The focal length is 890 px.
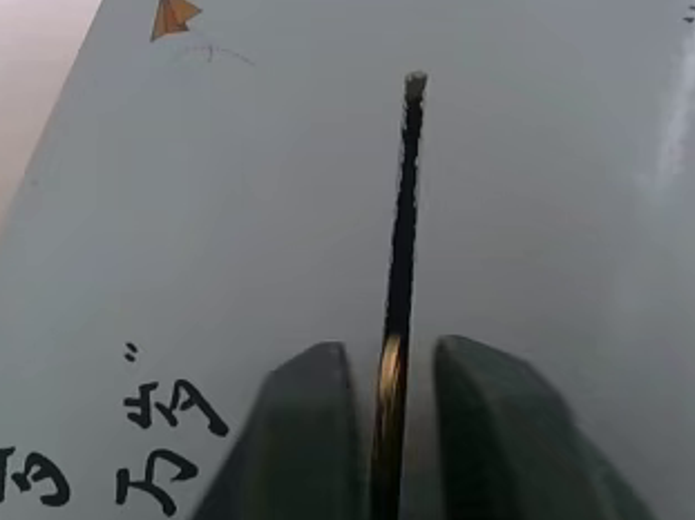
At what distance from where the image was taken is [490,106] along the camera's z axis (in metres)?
0.138

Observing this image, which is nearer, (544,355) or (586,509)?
(586,509)

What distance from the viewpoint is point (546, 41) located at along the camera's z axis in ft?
0.484

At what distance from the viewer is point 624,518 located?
0.068 metres

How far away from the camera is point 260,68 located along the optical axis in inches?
5.91

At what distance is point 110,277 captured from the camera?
12.4 centimetres

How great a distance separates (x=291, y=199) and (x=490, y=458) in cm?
6.4

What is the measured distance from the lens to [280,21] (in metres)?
0.159

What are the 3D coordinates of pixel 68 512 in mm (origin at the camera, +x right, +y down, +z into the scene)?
(-33, 30, 100)

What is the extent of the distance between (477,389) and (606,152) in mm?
61

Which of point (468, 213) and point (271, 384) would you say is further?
point (468, 213)

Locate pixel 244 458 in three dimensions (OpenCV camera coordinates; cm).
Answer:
(-0.9, 1.7, 7.3)

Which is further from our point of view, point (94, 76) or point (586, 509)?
point (94, 76)

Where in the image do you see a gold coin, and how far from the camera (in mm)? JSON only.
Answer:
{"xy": [389, 418], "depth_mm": 103}

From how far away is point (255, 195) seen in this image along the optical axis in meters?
0.130

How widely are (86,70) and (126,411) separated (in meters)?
0.074

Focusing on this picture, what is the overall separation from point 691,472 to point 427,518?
3.0 centimetres

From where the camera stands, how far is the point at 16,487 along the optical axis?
10.3cm
